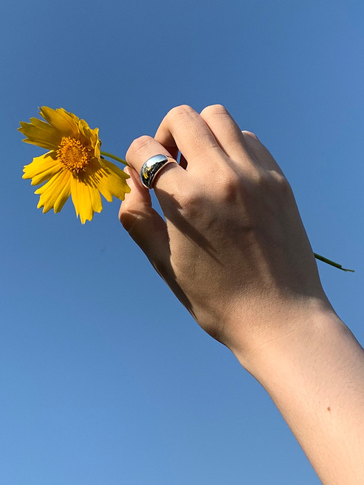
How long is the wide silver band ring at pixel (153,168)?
17 mm
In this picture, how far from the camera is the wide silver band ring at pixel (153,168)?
320 mm
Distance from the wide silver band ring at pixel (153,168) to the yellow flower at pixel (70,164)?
81 mm
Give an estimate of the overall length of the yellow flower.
65 mm
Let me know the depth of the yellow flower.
384 mm
